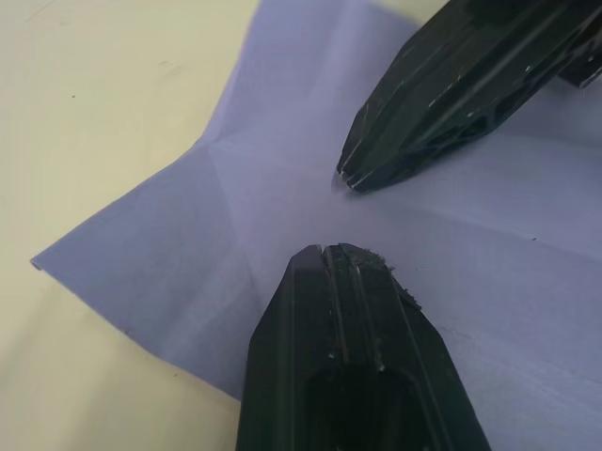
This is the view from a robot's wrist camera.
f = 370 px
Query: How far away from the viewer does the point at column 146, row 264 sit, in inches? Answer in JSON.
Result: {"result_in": 3.5}
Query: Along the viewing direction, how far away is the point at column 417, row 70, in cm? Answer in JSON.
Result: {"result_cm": 9.2}
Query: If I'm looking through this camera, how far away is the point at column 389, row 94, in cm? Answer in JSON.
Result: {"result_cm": 9.5}
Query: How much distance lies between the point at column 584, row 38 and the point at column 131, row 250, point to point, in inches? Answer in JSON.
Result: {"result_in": 4.6}
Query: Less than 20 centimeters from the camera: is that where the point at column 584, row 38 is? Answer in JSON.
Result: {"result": true}
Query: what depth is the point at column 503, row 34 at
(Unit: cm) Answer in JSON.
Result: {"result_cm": 8.1}
